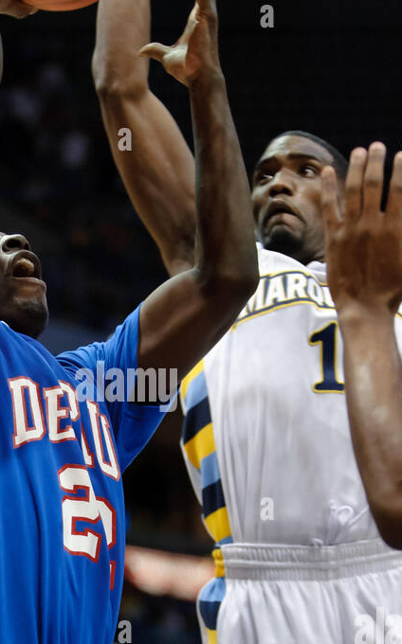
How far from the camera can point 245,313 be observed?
4.09 metres

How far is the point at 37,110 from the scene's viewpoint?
16.5 m

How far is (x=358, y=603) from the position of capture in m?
3.73

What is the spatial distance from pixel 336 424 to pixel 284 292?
1.41 feet

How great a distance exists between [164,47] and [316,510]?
1222 mm

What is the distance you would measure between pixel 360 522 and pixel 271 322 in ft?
1.98

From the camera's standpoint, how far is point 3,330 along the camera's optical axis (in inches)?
129

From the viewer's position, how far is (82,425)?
10.7 ft

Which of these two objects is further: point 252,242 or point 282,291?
point 282,291

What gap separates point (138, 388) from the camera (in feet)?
11.5

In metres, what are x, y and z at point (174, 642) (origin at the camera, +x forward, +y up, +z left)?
(14.36, -3.13, 0.25)

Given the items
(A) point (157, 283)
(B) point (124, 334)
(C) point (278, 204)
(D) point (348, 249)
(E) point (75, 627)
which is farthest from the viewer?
(A) point (157, 283)

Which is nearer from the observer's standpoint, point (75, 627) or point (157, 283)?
point (75, 627)

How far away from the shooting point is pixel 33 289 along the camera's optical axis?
137 inches

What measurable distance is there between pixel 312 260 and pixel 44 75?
13.0 m

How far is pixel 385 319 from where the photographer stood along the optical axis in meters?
2.51

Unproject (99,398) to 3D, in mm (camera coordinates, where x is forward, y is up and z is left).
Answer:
(3452, -177, 237)

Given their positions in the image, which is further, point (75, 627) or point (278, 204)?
point (278, 204)

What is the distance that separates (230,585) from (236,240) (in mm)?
986

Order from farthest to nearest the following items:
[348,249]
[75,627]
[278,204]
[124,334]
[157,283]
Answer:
[157,283]
[278,204]
[124,334]
[75,627]
[348,249]

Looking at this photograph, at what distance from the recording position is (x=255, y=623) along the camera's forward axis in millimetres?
3766

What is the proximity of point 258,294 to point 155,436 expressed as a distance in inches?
510

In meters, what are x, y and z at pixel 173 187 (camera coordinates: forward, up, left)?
(4.19, 0.38, 0.08)
